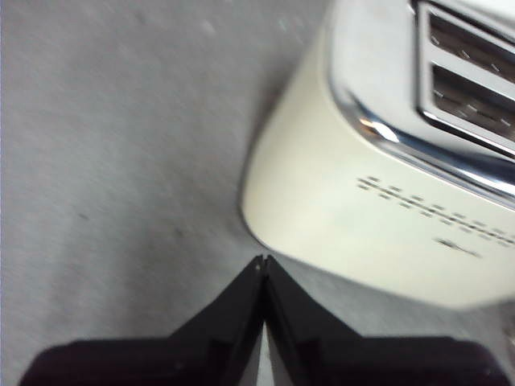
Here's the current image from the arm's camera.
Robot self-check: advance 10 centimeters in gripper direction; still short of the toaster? no
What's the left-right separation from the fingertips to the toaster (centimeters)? Around 6.1 centimeters to the right.
